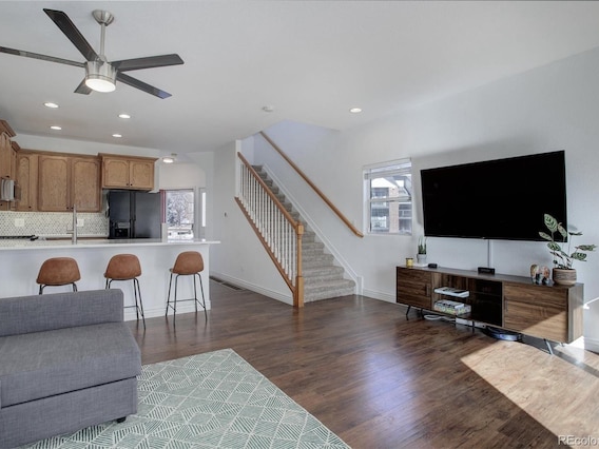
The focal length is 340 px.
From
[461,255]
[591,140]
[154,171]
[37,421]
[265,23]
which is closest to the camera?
[37,421]

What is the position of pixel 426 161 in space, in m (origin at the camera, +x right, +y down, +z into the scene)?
(1.68, -0.83, 4.54)

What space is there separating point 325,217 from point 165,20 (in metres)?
4.24

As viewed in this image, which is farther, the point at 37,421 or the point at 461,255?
the point at 461,255

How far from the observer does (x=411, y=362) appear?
2939 millimetres

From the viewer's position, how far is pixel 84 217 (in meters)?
6.06

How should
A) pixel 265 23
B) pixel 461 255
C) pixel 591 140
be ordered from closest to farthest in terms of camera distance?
pixel 265 23 → pixel 591 140 → pixel 461 255

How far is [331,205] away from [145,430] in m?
4.57

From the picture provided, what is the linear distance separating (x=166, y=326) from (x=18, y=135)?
4450 mm

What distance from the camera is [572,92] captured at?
331 centimetres

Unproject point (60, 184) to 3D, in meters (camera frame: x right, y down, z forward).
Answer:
(-4.11, -0.68, 5.68)

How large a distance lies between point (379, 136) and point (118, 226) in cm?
475

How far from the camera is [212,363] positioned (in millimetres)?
2870

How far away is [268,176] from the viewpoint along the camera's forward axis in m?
7.60

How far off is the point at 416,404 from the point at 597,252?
2.34m

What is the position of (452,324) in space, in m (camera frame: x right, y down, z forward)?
(1.79, 1.17, 4.02)

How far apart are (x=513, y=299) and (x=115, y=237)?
19.8 ft

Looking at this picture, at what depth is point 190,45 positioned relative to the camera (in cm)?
284

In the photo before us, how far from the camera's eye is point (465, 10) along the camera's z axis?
96.7 inches

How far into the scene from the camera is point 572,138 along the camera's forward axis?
3312mm

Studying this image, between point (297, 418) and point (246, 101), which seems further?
point (246, 101)

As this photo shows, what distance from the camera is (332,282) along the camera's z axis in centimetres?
549

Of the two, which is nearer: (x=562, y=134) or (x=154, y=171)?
(x=562, y=134)
